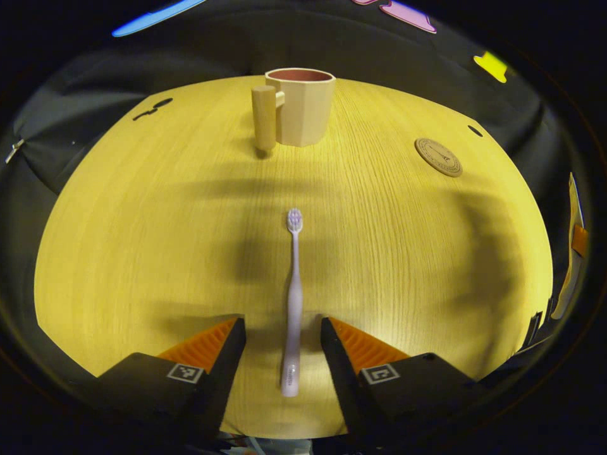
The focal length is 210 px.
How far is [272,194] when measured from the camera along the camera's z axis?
7.37 inches

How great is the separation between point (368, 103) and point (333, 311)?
0.39 metres

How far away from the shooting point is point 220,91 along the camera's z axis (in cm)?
31.3

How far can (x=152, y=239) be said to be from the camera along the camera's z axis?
0.15 meters

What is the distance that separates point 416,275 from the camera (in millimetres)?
163

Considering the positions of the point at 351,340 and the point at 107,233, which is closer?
the point at 351,340

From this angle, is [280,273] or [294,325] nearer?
[294,325]

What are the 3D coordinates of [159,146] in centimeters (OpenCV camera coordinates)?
(-19.3, -13.0, 21.7)

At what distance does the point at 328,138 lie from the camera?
23.9 centimetres

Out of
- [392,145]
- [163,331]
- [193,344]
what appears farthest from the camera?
[392,145]

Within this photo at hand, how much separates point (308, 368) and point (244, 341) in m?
0.05

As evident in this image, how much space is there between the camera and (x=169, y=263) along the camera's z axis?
0.14m

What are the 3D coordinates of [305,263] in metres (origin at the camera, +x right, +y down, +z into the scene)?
(0.002, 0.032, 0.158)

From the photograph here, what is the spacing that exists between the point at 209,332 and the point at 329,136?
261mm

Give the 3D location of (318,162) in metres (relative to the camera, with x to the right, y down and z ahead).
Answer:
(0.018, -0.079, 0.215)

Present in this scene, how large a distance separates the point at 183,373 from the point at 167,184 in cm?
20.2

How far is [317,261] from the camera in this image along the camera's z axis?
160mm

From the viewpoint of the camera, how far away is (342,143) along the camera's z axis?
0.24 metres

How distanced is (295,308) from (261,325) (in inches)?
1.12

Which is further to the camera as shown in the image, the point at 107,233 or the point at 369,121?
the point at 369,121

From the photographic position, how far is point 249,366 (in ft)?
0.37

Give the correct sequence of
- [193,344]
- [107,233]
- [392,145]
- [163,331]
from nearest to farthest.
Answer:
[193,344]
[163,331]
[107,233]
[392,145]

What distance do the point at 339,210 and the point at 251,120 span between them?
0.19 meters
